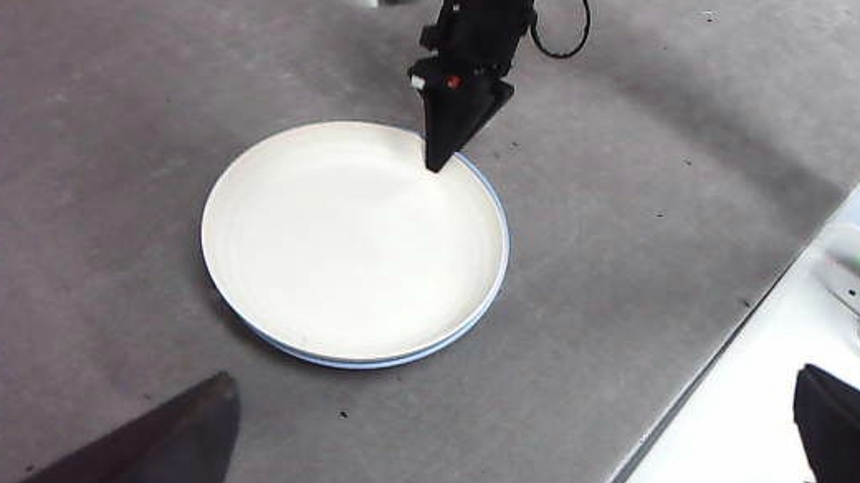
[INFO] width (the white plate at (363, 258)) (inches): 8.8
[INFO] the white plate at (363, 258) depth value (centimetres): 57.7
